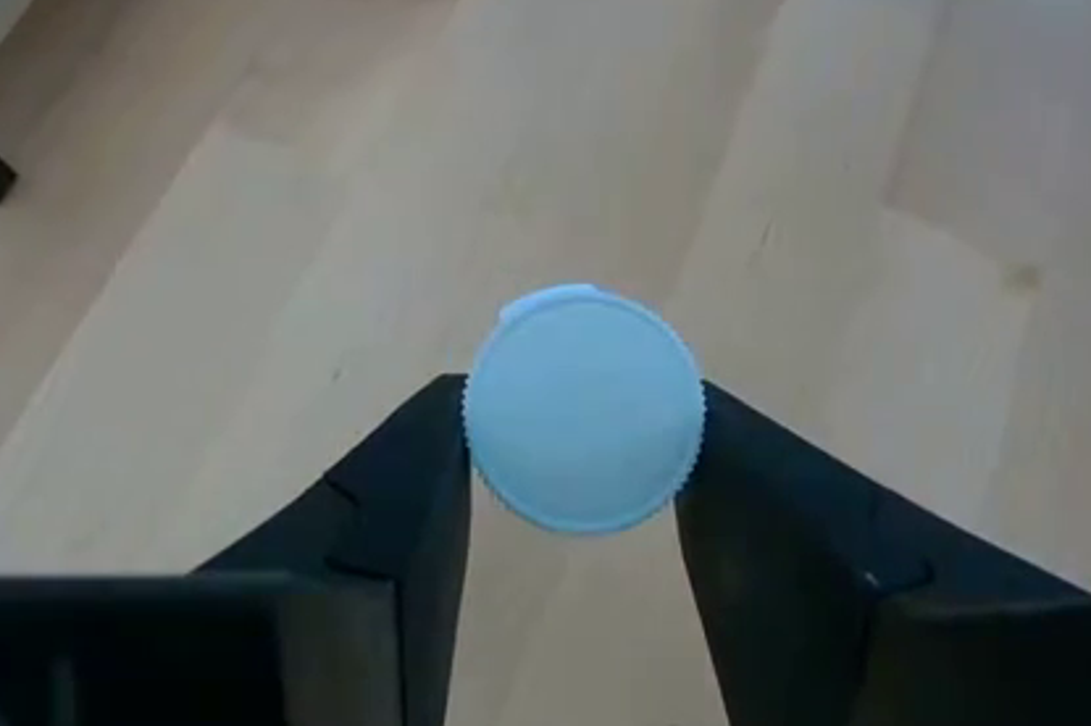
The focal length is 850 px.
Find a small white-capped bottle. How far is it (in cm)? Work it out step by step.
Position in the image: (584, 409)
Opposite edges: (584, 285), (584, 532)
Size in pixels = 532 - 285 = 247 px
Physical size: about 2.6 cm
Depth = focal length * physical size / size in pixels = 850 * 2.6 / 247 = 8.9 cm
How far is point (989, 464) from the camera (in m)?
0.218
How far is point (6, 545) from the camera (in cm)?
20.4
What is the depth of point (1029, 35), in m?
0.267
